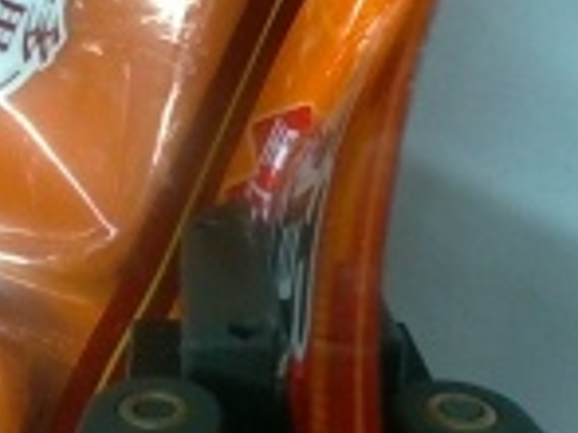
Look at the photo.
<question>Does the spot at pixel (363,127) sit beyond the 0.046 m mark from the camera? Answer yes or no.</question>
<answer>Yes</answer>
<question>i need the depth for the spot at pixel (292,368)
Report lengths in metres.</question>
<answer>About 0.081 m from the camera.</answer>
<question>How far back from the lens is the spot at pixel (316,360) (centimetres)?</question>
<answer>Its depth is about 8.0 cm.</answer>
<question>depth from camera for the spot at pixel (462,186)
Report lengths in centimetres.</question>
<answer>That's 14.2 cm.</answer>
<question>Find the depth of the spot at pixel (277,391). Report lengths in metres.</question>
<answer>The spot at pixel (277,391) sits about 0.080 m away.</answer>
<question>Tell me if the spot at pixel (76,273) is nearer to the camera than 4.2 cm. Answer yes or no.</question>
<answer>No</answer>
